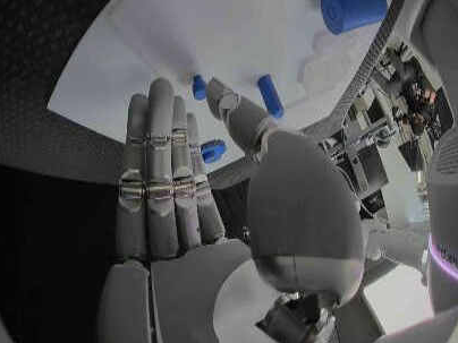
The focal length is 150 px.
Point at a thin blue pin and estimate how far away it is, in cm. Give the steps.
Position in the image: (271, 97)
Edges: (262, 77), (278, 117)
Size in pixels = √((278 − 262)² + (117 − 77)²) = 43 px
Physical size ≈ 3.9 cm
Distance = focal length × physical size ÷ size in pixels = 150 × 3.9 ÷ 43 = 13.6 cm
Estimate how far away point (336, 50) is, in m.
0.145
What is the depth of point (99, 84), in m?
0.099
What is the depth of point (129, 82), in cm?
11.3
